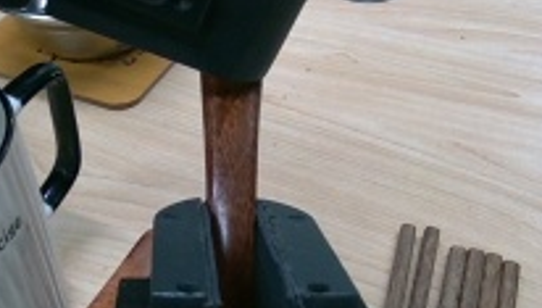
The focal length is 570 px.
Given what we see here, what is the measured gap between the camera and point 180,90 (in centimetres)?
34.6

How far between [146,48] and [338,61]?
0.961 ft

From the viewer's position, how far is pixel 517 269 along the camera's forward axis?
0.833 ft

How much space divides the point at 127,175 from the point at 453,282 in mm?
161

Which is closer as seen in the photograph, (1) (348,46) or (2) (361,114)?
(2) (361,114)

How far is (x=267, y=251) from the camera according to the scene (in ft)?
0.288

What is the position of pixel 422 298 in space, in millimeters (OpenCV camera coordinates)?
(60, 59, 239)

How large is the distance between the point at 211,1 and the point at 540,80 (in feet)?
1.071

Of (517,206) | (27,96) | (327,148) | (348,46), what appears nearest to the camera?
(27,96)

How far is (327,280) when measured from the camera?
7.8cm

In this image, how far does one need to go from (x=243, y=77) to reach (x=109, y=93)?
0.861ft

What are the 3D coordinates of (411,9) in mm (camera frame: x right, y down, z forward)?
(94, -99, 427)

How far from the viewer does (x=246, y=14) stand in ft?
0.295

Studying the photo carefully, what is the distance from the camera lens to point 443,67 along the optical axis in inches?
14.76

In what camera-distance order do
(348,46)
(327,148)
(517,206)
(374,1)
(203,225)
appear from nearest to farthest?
(203,225) → (517,206) → (327,148) → (348,46) → (374,1)

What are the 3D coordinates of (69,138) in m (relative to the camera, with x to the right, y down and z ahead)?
(-0.088, -0.007, 0.241)

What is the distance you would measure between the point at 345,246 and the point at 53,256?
0.426ft

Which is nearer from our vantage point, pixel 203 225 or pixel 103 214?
pixel 203 225

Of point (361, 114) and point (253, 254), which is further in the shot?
point (361, 114)

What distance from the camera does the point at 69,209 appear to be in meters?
0.270

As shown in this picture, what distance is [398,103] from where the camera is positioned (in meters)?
0.346

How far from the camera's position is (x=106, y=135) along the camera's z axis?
0.313m
